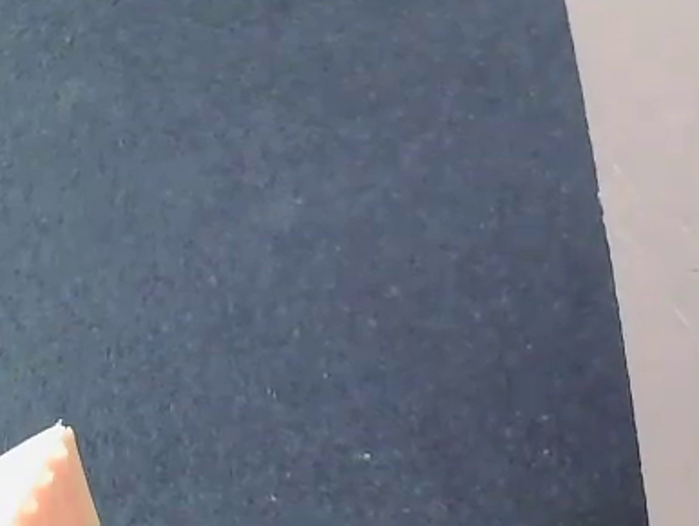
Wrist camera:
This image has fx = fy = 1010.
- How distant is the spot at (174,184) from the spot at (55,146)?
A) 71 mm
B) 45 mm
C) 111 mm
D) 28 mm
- B)
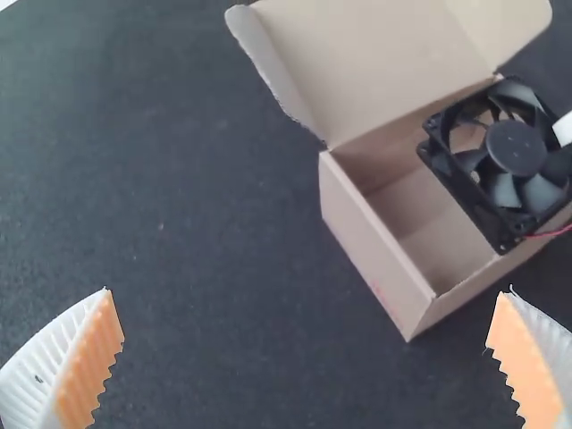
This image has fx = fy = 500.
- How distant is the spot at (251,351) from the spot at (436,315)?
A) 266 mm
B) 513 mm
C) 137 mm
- C)
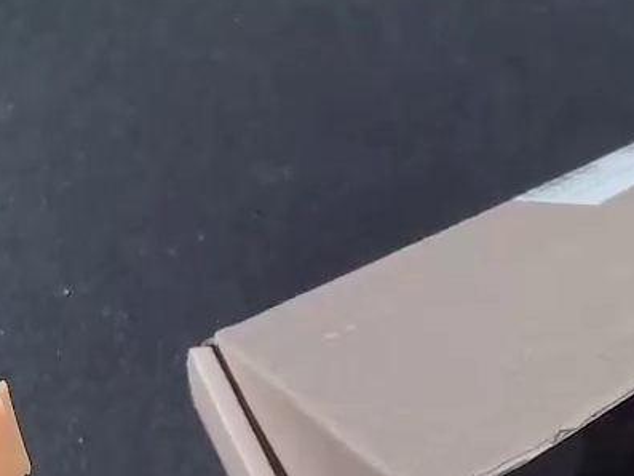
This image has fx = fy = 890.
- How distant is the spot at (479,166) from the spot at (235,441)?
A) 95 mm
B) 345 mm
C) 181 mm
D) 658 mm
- C)
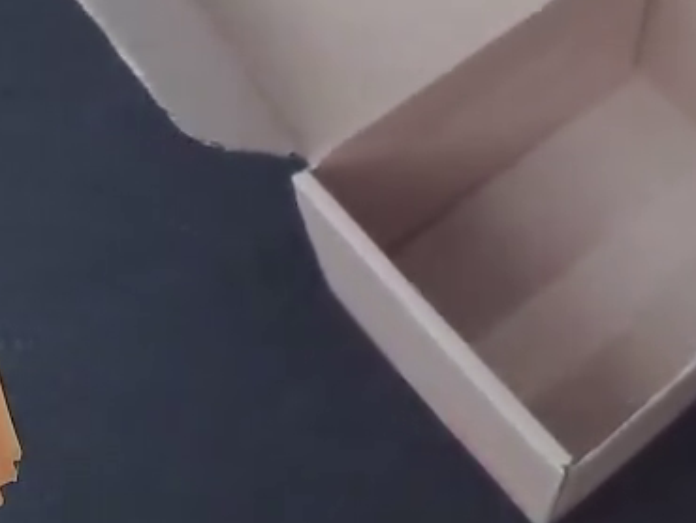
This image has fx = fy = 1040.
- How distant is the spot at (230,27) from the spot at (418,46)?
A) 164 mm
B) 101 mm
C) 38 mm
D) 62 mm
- D)
